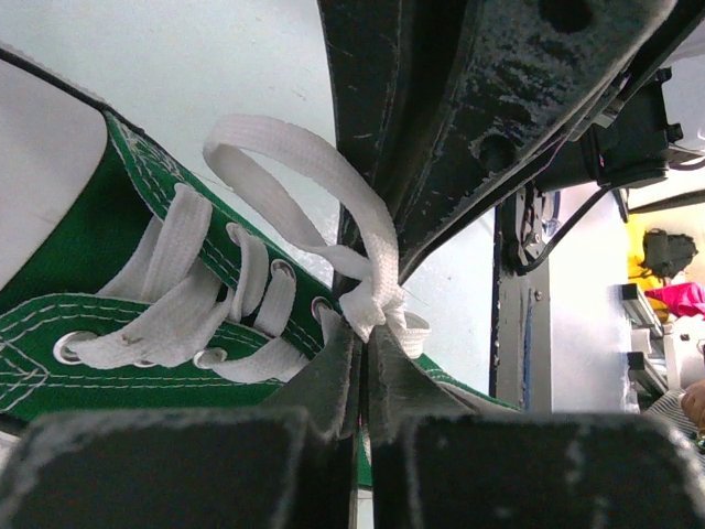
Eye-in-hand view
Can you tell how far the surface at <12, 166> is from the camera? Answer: I'd estimate 104 mm.
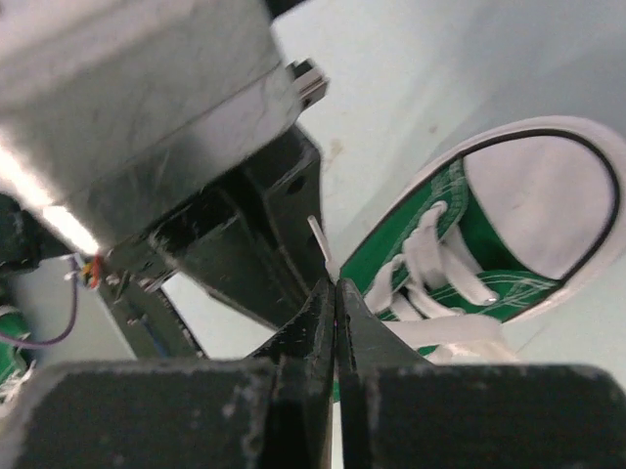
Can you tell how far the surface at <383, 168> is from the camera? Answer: I'd estimate 266 mm.
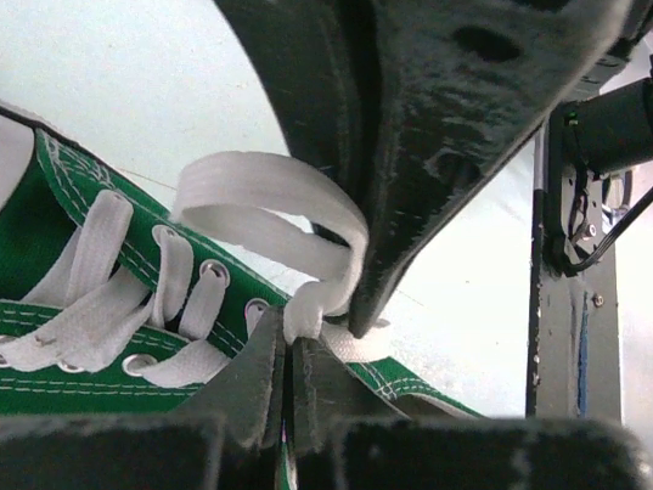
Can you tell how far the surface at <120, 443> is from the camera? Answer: I'd estimate 32 mm.
